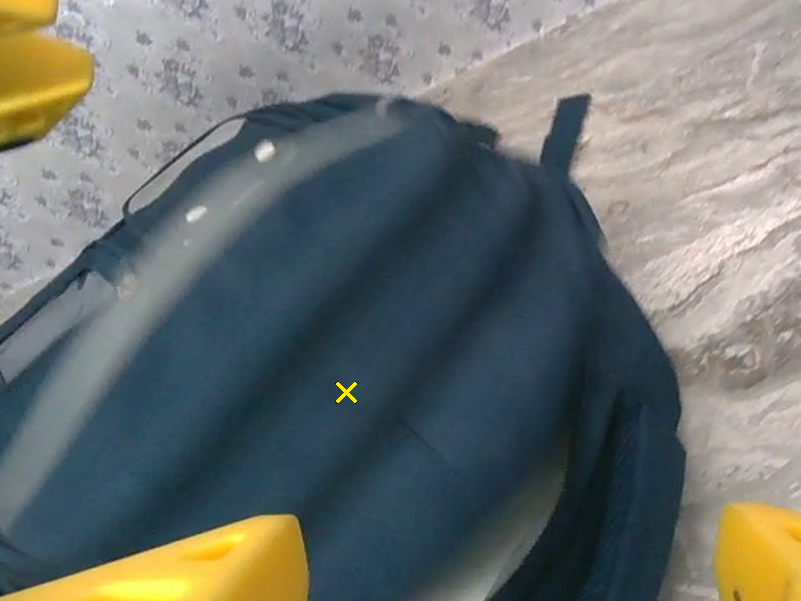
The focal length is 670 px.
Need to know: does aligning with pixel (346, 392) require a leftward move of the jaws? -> yes
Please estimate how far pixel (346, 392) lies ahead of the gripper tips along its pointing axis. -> 0.117 meters
